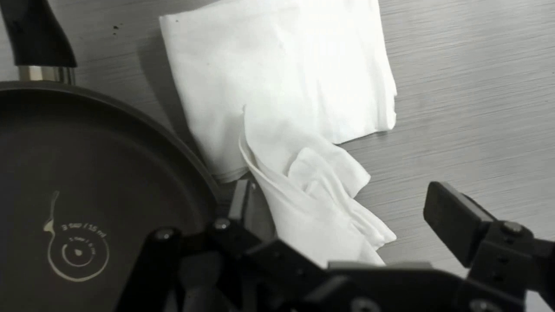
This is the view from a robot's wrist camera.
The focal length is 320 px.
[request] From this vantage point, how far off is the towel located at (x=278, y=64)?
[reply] Close to 0.291m.
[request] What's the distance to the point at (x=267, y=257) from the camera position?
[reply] Its depth is about 0.093m.
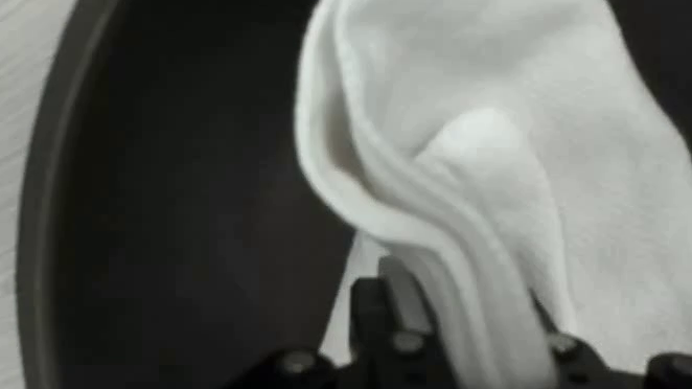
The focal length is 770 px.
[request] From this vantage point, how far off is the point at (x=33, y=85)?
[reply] Close to 0.216m.
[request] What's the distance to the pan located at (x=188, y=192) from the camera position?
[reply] Its depth is about 0.183m.
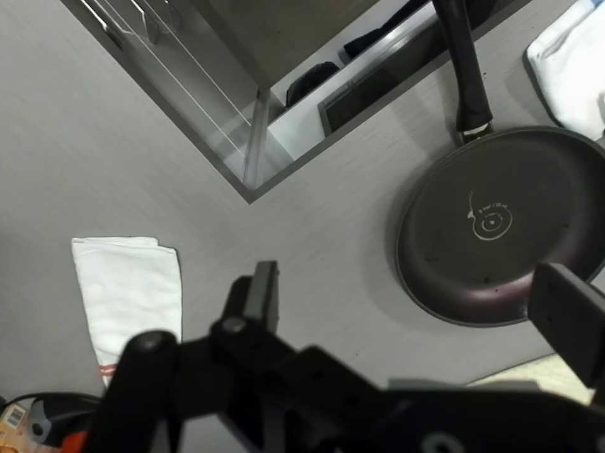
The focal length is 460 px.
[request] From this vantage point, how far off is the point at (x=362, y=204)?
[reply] Close to 0.665m.
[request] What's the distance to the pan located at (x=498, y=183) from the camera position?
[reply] Its depth is about 0.643m.
